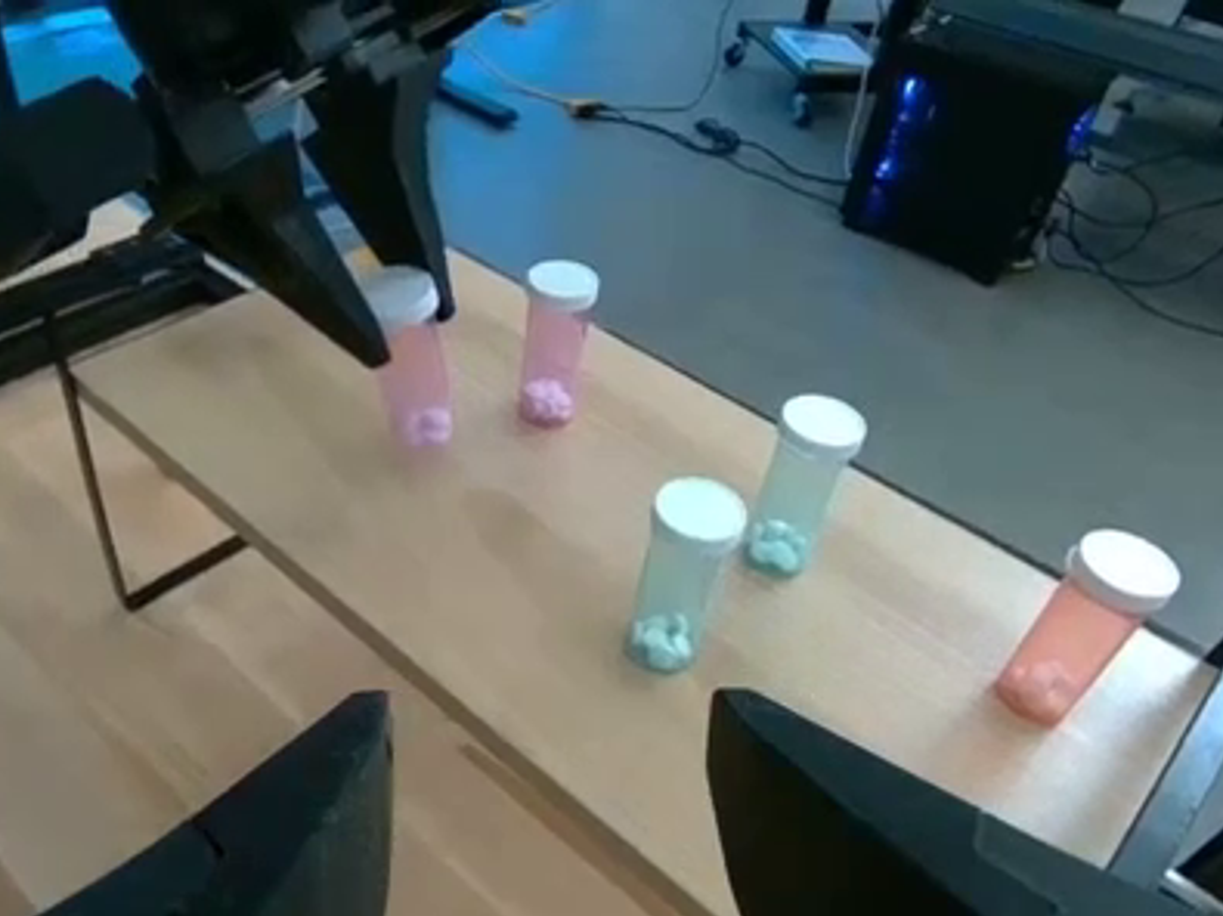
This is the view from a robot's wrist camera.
Could you tell me the width of the tiny pink medicine bottle at pixel (1122, 577) in cm? Reply in plain English.
The tiny pink medicine bottle at pixel (1122, 577) is approximately 2.4 cm in width.
The length of the tiny pink medicine bottle at pixel (1122, 577) is what in cm? Reply in plain English.
The true length of the tiny pink medicine bottle at pixel (1122, 577), not its pixel size, is 6.5 cm.
What's the distance from my viewpoint to the tiny pink medicine bottle at pixel (1122, 577) in cm? Reply in plain English.
From the viewpoint of this photo, the tiny pink medicine bottle at pixel (1122, 577) is 27.7 cm away.
